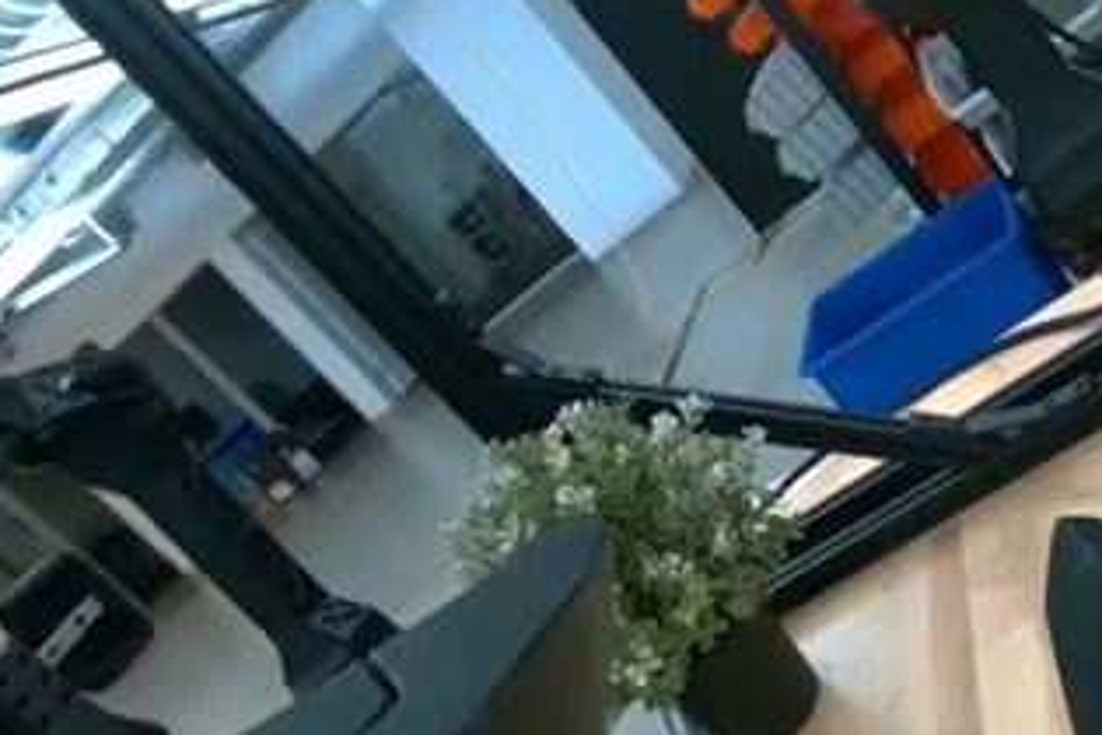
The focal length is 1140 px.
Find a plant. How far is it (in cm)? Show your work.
Location: (662, 474)
Edge pixels: (535, 434), (740, 619)
Apparent size = √((740 − 535)² + (619 − 434)²) = 276 px
Real size ≈ 14.4 cm
Depth = focal length × real size ÷ apparent size = 1140 × 14.4 ÷ 276 = 59.5 cm
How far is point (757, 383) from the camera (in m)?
3.908
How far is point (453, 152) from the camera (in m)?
5.336
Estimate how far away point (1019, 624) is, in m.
0.579
